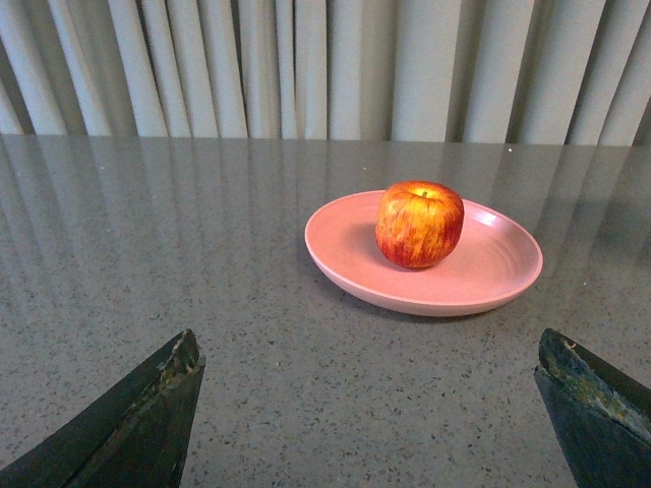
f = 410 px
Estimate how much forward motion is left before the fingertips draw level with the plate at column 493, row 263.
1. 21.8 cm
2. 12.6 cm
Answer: 1
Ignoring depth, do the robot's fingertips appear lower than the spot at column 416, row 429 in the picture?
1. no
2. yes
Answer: 1
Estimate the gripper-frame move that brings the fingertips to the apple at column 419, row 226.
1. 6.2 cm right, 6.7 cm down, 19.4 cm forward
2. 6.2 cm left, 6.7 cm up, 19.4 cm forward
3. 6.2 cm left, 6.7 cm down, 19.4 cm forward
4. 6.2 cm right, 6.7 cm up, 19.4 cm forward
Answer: 1
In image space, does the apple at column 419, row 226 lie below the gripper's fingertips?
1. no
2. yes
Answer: 1
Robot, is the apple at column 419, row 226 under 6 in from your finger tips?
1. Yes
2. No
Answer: 2
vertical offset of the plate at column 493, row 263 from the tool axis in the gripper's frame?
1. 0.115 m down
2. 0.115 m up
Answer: 1
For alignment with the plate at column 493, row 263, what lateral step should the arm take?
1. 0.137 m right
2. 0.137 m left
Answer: 1
